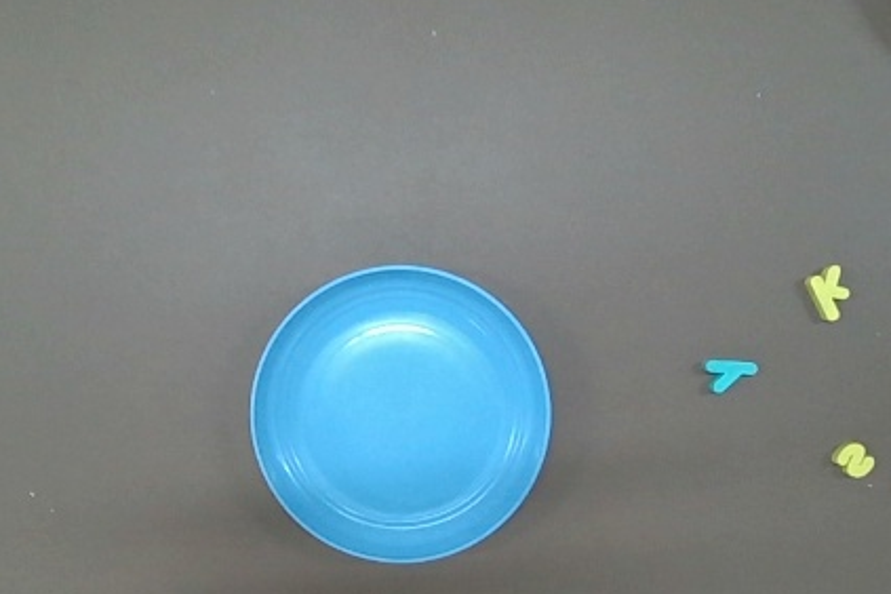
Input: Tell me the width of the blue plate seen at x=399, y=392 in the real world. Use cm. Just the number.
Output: 19.7
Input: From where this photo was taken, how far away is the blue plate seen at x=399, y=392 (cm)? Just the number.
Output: 55.3
